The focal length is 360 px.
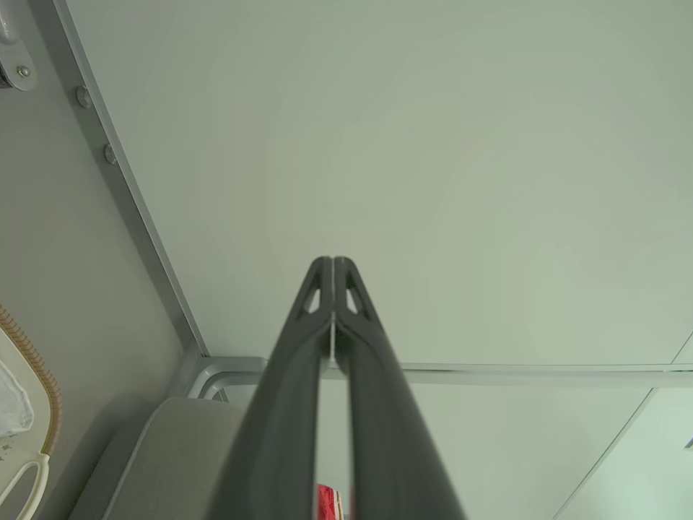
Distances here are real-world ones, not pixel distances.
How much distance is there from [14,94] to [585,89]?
810mm

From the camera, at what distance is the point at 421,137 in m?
0.549

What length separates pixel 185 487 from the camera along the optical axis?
0.547m

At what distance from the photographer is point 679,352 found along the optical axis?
76.9 centimetres

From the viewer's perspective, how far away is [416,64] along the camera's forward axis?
1.604 feet

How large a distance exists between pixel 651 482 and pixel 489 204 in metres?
1.096

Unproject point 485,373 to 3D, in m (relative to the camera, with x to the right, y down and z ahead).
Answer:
(0.328, 0.266, 0.861)

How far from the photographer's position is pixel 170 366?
848mm

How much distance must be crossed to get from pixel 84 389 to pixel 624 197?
3.132 feet

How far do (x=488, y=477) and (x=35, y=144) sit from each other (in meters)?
1.385

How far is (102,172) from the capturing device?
2.066 feet

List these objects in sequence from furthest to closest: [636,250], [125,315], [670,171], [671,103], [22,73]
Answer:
[125,315], [636,250], [670,171], [671,103], [22,73]

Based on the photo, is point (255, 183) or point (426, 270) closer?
point (255, 183)

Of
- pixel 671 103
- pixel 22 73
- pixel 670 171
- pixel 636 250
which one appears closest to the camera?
pixel 22 73

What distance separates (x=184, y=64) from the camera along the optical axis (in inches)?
19.59

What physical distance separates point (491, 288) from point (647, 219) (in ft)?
0.883

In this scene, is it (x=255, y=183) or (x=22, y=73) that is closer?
(x=22, y=73)

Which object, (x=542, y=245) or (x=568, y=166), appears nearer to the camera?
(x=568, y=166)

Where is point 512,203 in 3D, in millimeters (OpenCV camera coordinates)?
(274, -95, 597)

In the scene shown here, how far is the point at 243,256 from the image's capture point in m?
0.703

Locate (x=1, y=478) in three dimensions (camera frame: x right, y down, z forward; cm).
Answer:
(-38.1, 24.4, 34.8)

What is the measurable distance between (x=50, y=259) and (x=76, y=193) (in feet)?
0.410

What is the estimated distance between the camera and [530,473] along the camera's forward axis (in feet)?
3.537
